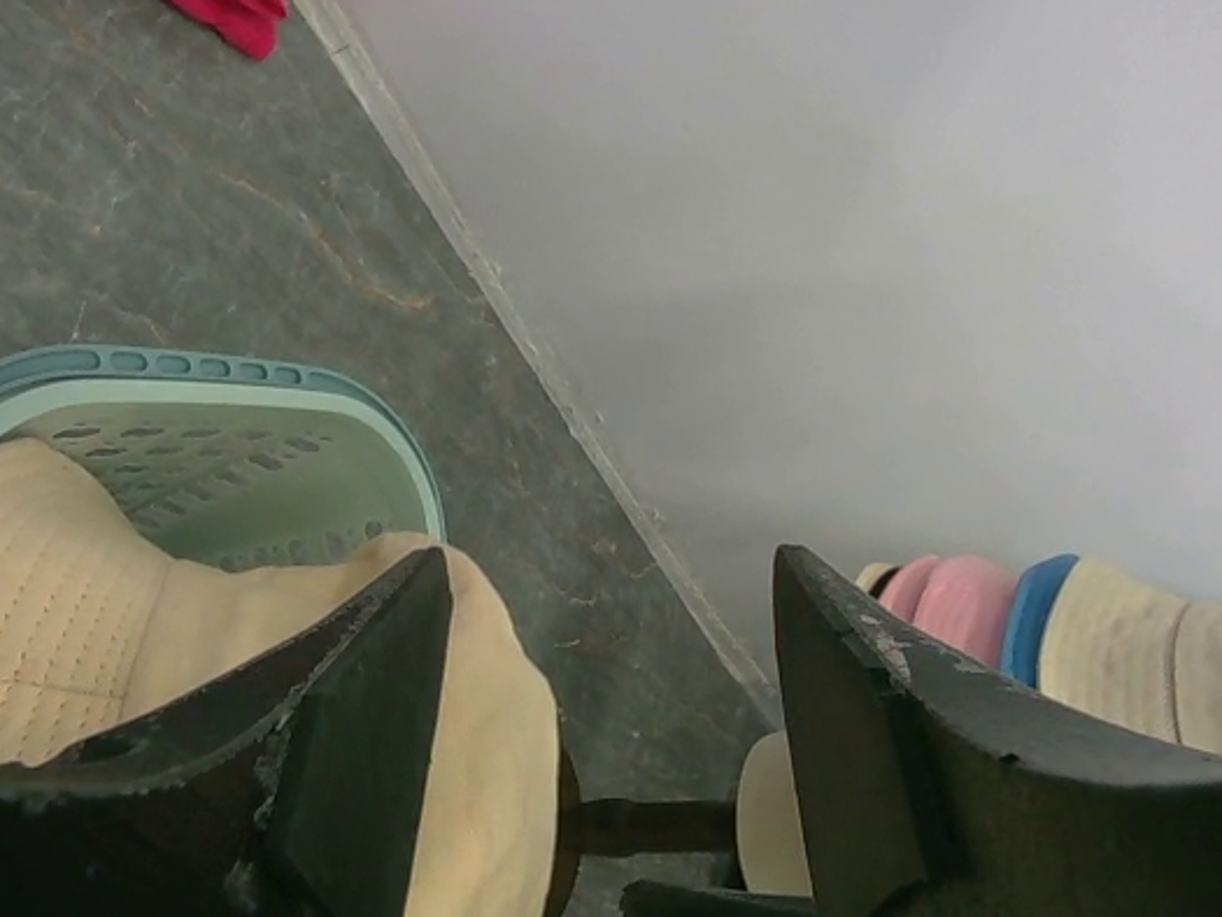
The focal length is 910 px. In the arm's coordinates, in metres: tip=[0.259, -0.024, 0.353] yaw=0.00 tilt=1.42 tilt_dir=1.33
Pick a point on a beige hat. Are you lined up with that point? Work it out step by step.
Beige hat: pixel (31, 627)
Where the gripper would land if lowered straight down: (112, 663)
Gap right in the picture ≈ -0.018 m
Gap up in the picture ≈ 0.007 m
Picture right, in the arm's axes = (cos(yaw), sin(yaw)) = (cos(0.00), sin(0.00)) = (1.000, 0.000)
Picture up, in the arm's axes = (-sin(yaw), cos(yaw)) = (0.000, 1.000)
Move = gap right * picture right + gap up * picture up = -0.018 * (1.000, 0.000) + 0.007 * (0.000, 1.000) = (-0.018, 0.007) m
New position = tip + move = (0.259, -0.024) + (-0.018, 0.007) = (0.241, -0.017) m
Length of the move = sqrt((-0.018)^2 + 0.007^2) = 0.019 m
Lined up (within 0.02 m)? 0.019 < 0.02, so yes
